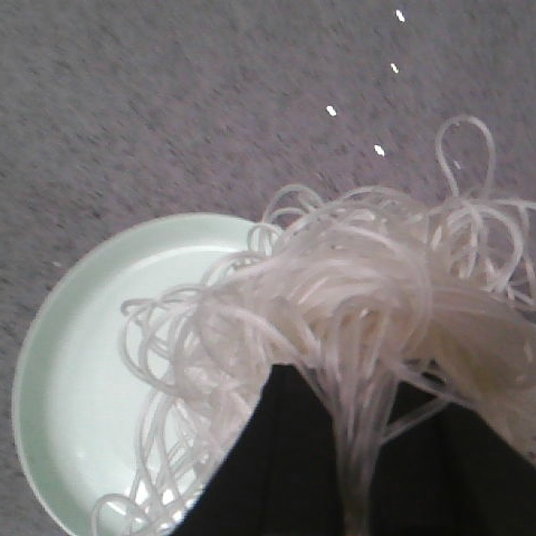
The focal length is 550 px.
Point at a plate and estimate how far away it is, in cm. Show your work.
Pixel: (78, 399)
Edges: (36, 495), (172, 217)
Span in the image = sqrt((172 - 36)^2 + (495 - 217)^2) = 309 px
Real span ≈ 16.0 cm
Distance from the camera = focal length * real span / span in the image = 550 * 16.0 / 309 = 28.5 cm
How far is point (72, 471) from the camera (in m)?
0.287
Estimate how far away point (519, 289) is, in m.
0.319
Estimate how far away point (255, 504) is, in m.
0.072
